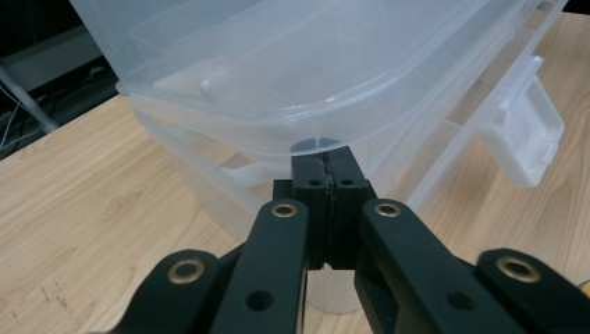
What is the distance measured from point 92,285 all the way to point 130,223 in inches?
2.13

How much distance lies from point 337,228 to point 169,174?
24.6 cm

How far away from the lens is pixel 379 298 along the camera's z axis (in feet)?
0.237

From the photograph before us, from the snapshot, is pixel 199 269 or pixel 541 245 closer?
pixel 199 269

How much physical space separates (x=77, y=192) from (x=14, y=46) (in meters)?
1.649

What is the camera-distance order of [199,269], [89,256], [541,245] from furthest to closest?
[89,256], [541,245], [199,269]

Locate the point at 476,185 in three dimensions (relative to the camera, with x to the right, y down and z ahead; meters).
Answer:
(0.149, 0.015, 0.247)

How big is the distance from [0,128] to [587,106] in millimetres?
2118

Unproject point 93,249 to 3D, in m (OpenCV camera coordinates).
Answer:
(-0.163, 0.067, 0.244)

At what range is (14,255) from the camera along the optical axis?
0.248 m

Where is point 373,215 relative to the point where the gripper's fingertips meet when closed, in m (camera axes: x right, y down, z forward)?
(0.010, 0.010, -0.037)

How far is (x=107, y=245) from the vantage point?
24.5cm

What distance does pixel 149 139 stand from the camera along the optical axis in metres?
0.331

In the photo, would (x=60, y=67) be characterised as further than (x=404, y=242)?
Yes

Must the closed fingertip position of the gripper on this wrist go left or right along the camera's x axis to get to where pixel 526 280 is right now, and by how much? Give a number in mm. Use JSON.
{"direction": "right", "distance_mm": 32}

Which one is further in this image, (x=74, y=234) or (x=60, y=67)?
(x=60, y=67)

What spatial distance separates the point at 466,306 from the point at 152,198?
0.902ft

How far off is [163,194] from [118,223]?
0.141ft

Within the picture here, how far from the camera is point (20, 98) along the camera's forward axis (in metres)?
1.246

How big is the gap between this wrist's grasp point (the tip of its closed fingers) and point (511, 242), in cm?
18.2

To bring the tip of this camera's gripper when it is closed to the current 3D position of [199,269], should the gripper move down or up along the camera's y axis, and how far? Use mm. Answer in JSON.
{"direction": "down", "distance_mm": 18}

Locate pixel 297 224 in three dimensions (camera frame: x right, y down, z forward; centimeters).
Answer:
(0.0, 1.3, 7.1)

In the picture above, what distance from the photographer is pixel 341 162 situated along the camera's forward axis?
0.098 metres

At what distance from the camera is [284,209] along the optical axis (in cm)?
7.9

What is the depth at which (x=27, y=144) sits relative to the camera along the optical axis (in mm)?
1425

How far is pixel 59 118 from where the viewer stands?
1567mm

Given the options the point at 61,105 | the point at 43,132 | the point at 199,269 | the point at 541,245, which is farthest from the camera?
the point at 61,105
